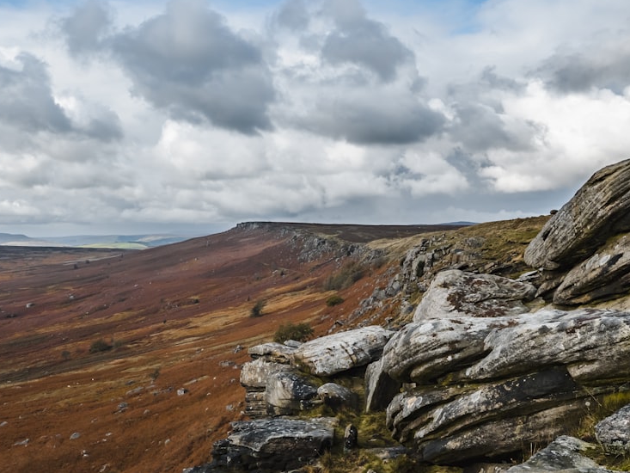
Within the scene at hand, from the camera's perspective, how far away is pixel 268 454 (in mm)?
14905

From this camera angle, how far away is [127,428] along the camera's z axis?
40344mm

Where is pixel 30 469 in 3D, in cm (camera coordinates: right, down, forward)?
(-2432, 2001, 3400)

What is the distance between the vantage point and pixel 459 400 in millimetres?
11984

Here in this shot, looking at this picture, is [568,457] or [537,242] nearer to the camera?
[568,457]

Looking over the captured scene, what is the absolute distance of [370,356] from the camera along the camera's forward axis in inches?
844

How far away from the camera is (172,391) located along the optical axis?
49.7 metres

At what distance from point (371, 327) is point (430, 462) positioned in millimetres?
11622

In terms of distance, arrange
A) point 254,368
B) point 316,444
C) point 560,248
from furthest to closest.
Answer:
point 254,368, point 560,248, point 316,444

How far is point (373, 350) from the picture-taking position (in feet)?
70.9

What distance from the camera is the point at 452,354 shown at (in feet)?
44.2

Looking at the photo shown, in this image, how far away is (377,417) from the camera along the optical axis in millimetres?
16934

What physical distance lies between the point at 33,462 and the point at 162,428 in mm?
11219

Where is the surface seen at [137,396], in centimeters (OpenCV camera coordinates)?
(-2287, 2073, 5241)

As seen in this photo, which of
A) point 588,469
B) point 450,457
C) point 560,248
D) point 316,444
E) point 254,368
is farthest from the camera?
point 254,368

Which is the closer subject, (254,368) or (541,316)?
(541,316)

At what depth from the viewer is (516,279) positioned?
2216cm

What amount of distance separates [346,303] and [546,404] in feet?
200

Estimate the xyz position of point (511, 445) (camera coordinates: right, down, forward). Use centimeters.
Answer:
(513, 548, 1069)

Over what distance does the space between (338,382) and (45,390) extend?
208 feet

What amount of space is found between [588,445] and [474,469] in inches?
148

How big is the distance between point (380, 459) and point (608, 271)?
10872mm

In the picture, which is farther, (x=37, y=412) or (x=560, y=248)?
(x=37, y=412)
